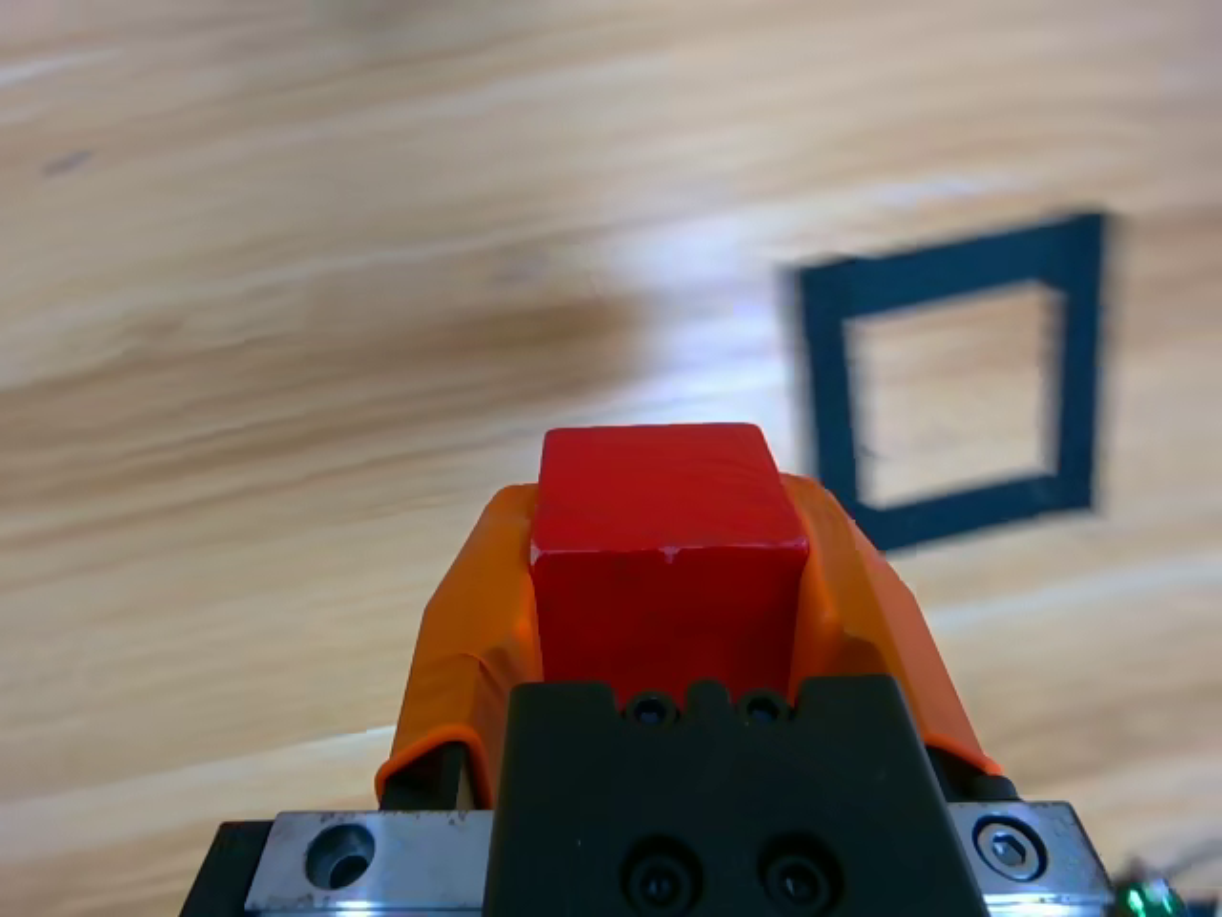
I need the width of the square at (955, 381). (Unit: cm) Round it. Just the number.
9
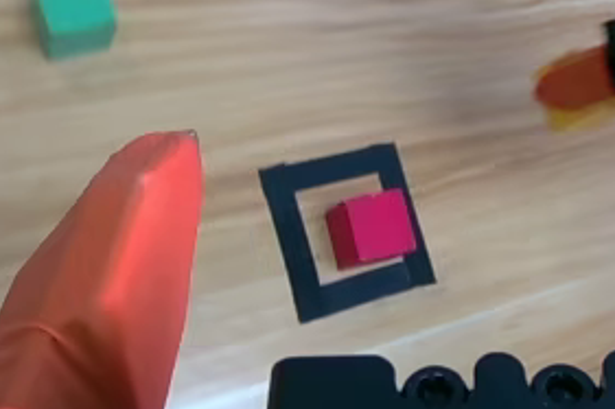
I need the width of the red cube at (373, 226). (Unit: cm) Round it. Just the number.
5
